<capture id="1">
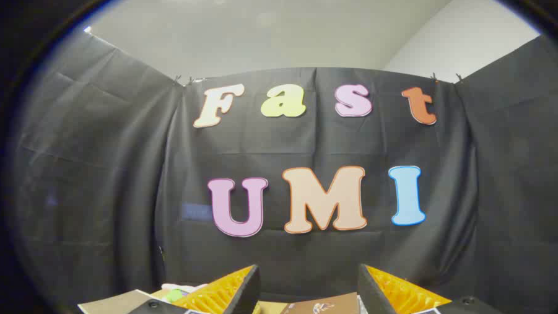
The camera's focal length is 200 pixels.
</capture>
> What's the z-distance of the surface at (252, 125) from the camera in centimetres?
110
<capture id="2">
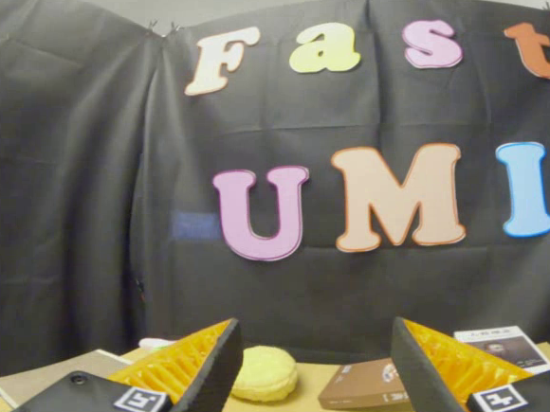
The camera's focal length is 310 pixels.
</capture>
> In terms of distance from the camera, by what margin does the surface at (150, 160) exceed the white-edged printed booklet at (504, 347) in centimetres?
66
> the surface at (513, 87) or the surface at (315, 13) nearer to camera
surface at (513, 87)
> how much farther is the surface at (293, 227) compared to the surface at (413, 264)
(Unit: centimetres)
14
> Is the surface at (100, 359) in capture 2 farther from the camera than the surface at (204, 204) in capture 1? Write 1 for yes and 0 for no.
0
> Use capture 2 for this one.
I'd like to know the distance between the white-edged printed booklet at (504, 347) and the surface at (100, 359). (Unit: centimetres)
77
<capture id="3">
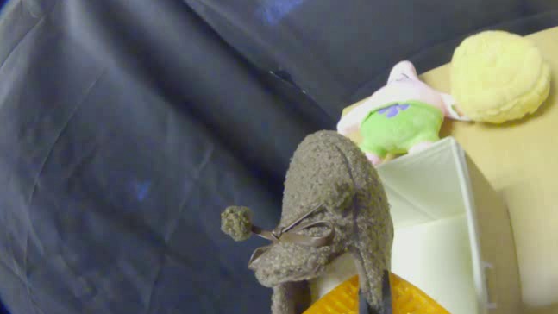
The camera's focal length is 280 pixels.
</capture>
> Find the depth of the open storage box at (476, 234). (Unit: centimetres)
15
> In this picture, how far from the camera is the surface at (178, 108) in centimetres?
72
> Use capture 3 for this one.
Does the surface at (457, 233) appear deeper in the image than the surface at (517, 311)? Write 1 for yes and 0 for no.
1
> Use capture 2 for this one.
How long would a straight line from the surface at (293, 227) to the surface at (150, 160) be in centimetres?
61
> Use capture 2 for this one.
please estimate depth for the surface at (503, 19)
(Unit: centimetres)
68
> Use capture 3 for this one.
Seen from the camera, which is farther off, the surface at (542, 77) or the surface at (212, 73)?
surface at (212, 73)
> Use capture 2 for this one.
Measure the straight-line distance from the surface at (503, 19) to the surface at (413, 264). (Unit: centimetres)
105
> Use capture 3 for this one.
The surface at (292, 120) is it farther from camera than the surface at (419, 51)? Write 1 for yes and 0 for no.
1
